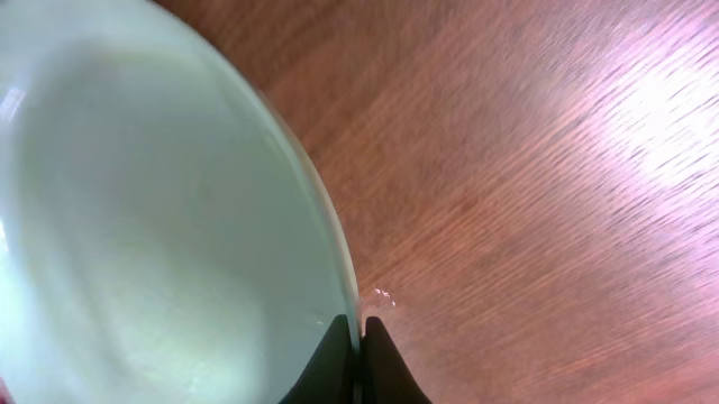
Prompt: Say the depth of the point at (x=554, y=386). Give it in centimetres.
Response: ~18.7 centimetres

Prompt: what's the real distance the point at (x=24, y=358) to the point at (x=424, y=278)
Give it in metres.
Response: ~0.164 metres

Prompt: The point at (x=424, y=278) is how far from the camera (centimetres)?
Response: ~16.1 centimetres

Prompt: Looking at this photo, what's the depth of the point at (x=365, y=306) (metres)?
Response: ~0.172 metres

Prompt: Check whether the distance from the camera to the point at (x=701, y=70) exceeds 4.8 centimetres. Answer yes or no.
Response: Yes

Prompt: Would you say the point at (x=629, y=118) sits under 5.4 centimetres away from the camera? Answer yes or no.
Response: No

